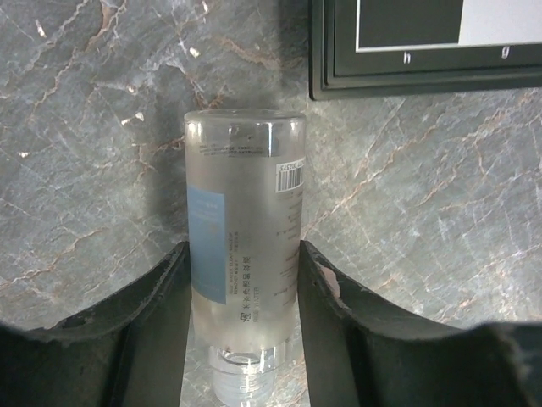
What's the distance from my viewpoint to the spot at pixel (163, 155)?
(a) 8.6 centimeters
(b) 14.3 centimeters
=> (b) 14.3 centimeters
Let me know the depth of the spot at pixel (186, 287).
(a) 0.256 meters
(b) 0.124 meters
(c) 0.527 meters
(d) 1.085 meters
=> (b) 0.124 meters
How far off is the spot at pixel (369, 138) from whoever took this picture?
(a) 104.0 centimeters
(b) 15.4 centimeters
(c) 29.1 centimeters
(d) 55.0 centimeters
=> (b) 15.4 centimeters
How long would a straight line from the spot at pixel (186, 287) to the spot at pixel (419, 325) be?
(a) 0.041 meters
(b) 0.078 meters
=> (b) 0.078 meters
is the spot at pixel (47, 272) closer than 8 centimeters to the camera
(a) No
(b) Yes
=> (a) No
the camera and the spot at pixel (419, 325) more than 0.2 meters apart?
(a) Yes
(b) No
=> (b) No
